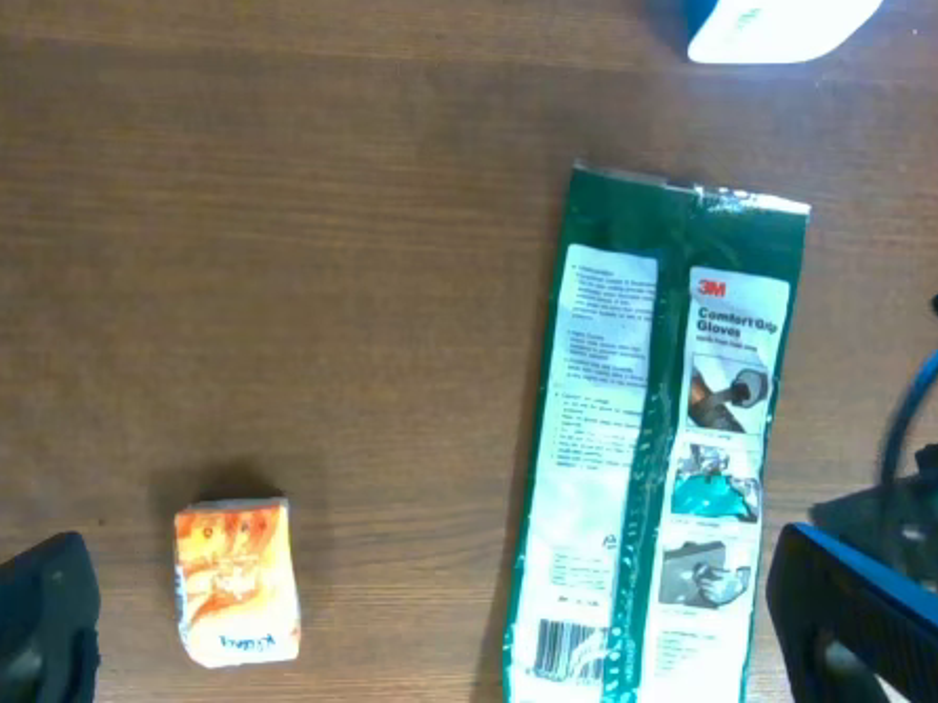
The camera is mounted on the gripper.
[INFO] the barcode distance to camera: 35.8 centimeters
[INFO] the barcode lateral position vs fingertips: 6.9 centimeters right
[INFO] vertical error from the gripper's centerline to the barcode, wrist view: 24.4 centimeters down
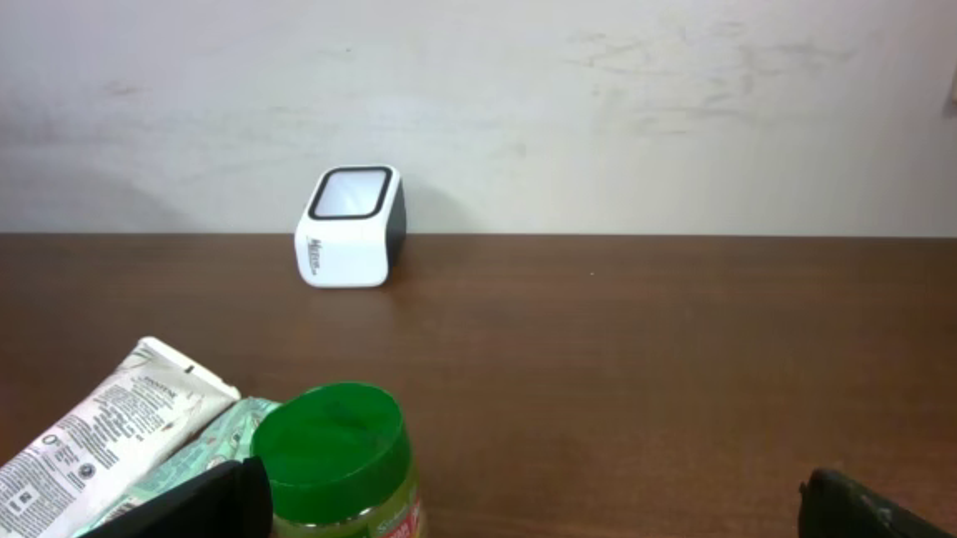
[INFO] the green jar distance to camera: 22.8 centimeters
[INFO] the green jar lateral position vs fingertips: 8.1 centimeters left
